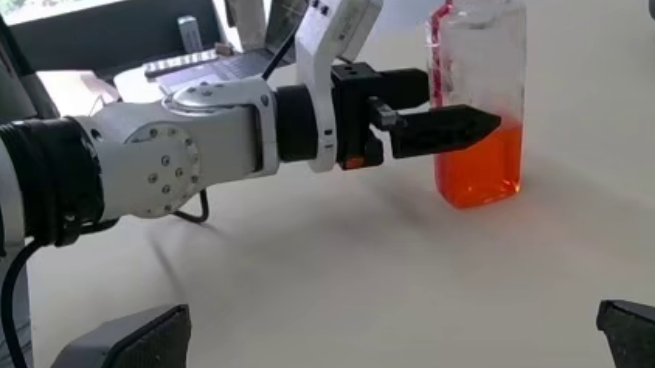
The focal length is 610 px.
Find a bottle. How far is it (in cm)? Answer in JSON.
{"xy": [477, 41], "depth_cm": 35.0}
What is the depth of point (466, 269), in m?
0.366
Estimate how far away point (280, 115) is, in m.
0.364
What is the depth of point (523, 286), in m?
0.345
